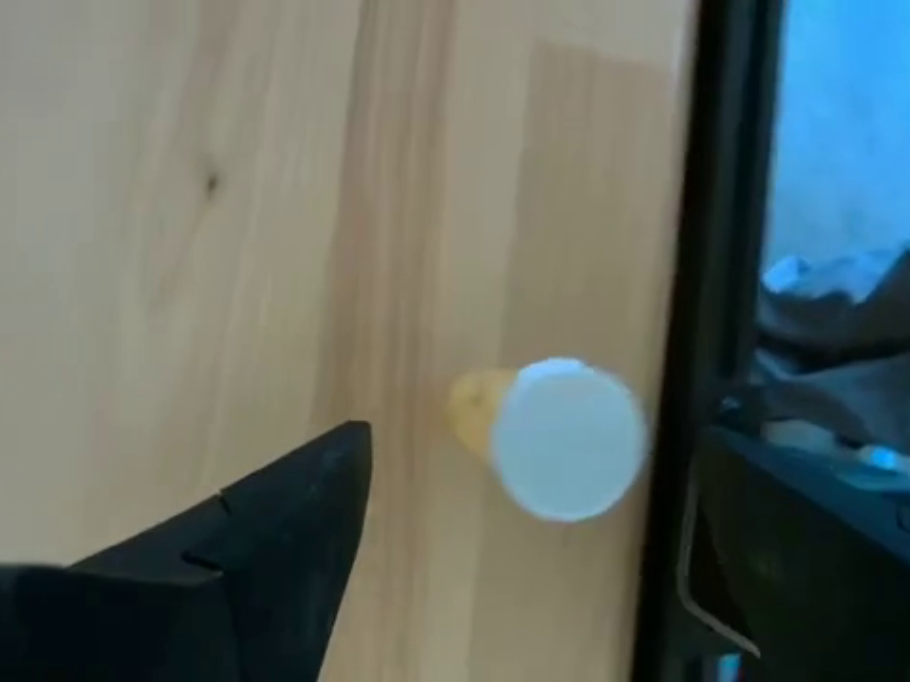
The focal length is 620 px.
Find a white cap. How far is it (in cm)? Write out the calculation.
Pixel: (571, 434)
Edge pixels: (537, 513), (600, 369)
Size in pixels = sqrt((600 - 537)^2 + (513 - 369)^2) = 157 px
Physical size: about 2.8 cm
Distance from the camera = focal length * physical size / size in pixels = 620 * 2.8 / 157 = 11.1 cm
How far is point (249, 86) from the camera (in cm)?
15.2
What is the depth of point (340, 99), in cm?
15.8
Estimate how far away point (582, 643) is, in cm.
17.7
